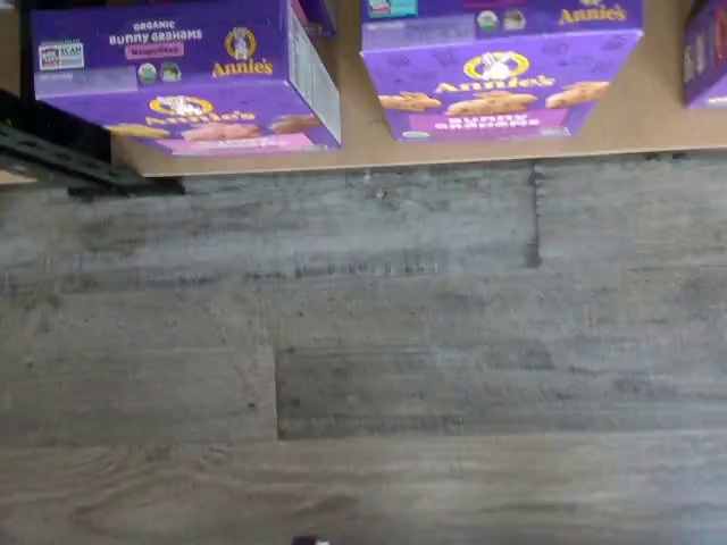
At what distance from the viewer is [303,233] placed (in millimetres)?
622

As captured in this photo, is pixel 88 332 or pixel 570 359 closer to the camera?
pixel 570 359

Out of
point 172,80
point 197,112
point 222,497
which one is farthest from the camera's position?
point 222,497

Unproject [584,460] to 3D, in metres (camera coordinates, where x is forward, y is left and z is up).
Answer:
(0.584, -0.179, -0.149)

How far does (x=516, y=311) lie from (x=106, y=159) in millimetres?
367

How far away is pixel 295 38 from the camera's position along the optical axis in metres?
0.37

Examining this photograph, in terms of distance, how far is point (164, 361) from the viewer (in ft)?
2.08

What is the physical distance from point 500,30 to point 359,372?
34.7cm

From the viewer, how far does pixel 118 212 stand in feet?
2.12

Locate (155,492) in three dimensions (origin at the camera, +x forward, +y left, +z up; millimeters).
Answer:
(630, 200, -190)

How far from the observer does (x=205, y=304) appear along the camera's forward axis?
2.070 ft

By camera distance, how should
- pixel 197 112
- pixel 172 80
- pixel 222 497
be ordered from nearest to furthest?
pixel 172 80 < pixel 197 112 < pixel 222 497

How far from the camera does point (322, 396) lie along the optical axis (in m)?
0.61

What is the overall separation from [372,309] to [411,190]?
0.11 m

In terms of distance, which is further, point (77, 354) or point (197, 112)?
point (77, 354)

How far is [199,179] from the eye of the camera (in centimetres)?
63.7

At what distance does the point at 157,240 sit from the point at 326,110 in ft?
0.82

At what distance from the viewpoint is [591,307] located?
1.932ft

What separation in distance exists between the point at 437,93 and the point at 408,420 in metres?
0.30

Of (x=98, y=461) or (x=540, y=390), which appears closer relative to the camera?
(x=540, y=390)

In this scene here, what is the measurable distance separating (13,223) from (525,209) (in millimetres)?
479

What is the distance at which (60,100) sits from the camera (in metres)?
0.37

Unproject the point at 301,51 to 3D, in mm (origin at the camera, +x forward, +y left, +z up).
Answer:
(387, 40, 131)
